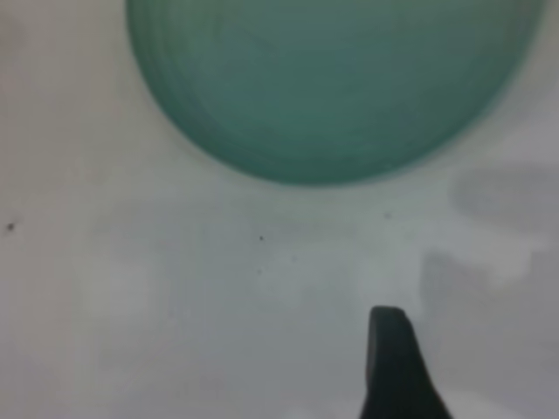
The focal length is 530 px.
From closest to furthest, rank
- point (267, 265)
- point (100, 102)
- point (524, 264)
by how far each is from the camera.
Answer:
1. point (524, 264)
2. point (267, 265)
3. point (100, 102)

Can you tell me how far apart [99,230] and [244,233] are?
0.09 metres

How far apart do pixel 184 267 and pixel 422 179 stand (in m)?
0.13

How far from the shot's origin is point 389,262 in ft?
0.84

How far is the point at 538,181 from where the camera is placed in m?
0.24

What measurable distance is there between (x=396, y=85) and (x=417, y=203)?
57 mm

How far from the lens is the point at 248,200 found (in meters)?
0.28

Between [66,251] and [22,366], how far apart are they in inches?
2.83

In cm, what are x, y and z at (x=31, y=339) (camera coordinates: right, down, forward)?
(-14.1, 7.3, 31.0)

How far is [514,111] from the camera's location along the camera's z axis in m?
0.25

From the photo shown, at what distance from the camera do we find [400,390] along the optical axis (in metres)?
0.09

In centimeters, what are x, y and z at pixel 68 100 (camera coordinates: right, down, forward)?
(-12.2, -6.7, 31.7)

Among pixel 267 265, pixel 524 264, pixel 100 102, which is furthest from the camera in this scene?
pixel 100 102

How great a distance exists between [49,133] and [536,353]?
0.932 ft

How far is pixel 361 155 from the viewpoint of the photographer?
0.26 metres

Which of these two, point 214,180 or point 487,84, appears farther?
point 214,180

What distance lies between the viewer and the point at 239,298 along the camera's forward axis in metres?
0.28

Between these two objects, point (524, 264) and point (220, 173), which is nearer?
point (524, 264)

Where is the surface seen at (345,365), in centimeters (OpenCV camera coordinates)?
(3.4, 7.3, 25.8)

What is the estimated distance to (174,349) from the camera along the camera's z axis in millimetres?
284

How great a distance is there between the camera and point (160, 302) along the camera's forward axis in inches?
11.37

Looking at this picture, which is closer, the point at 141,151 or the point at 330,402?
the point at 330,402

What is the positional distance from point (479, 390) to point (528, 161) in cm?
10.6
